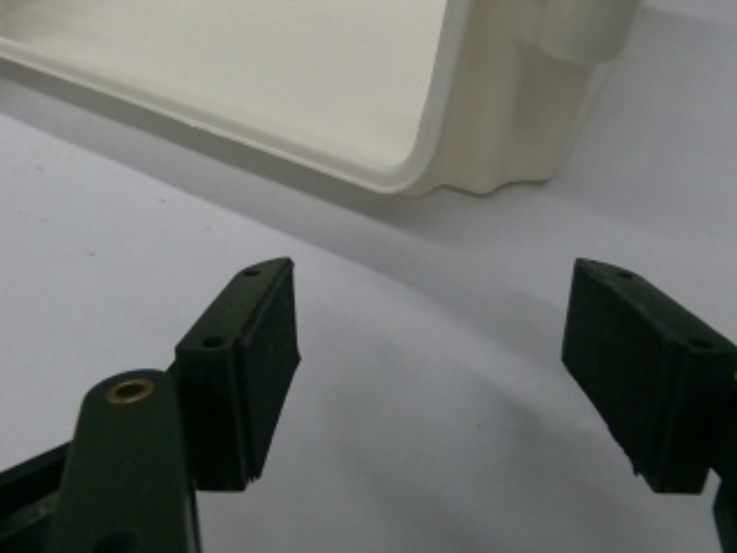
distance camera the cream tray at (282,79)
206 mm

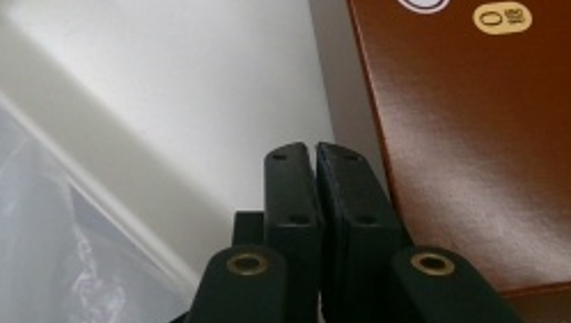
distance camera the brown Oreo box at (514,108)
93 mm

